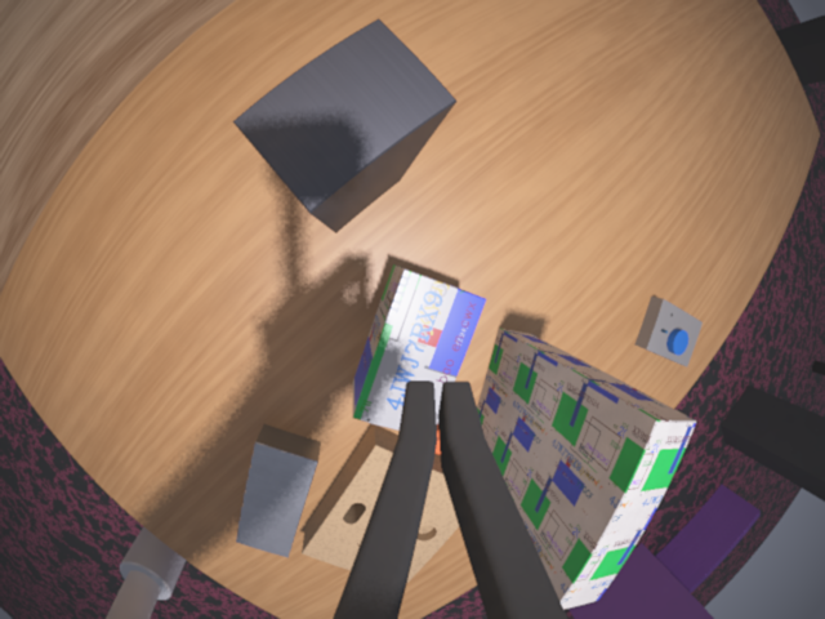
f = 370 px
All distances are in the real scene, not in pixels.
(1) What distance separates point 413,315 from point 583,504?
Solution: about 0.18 m
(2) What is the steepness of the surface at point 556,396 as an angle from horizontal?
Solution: about 90°
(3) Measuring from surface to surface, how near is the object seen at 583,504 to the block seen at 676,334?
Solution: about 0.16 m
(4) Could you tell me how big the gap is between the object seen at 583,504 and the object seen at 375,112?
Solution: about 0.17 m
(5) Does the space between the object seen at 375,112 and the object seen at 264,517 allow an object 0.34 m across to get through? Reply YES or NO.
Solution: NO
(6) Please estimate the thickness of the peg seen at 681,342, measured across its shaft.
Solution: about 0.03 m
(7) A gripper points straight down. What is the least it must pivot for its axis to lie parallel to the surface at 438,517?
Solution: about 90°
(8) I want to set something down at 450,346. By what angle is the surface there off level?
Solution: about 0°
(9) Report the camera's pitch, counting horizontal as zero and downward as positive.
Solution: about 77°
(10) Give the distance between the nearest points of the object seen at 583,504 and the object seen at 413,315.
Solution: about 0.05 m
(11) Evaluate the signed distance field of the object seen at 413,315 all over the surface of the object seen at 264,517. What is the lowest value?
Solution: about 0.07 m
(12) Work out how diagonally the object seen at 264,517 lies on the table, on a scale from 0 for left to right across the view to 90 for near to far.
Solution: about 69°
